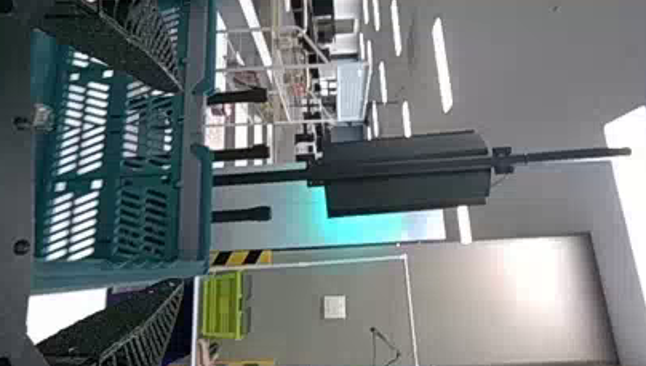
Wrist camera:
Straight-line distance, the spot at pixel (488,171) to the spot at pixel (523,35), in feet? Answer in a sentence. The straight-line distance between the spot at pixel (488,171) and the spot at pixel (523,35) is 6.0 ft.
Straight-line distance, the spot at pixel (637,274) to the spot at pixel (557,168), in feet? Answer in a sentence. The straight-line distance between the spot at pixel (637,274) and the spot at pixel (557,168) is 2.6 ft.
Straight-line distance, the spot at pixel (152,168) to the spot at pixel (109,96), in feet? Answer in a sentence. The straight-line distance between the spot at pixel (152,168) and the spot at pixel (109,96) is 0.5 ft.
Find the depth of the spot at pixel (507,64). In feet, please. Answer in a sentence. The range from the camera to the spot at pixel (507,64) is 9.5 ft.
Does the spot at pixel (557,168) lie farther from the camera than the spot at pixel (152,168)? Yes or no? Yes.
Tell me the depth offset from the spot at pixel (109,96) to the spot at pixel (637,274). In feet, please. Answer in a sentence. The offset in depth of the spot at pixel (637,274) relative to the spot at pixel (109,96) is 4.0 ft.
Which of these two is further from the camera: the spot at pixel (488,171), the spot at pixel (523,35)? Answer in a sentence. Of the spot at pixel (488,171) and the spot at pixel (523,35), the more distant from the viewpoint is the spot at pixel (523,35).
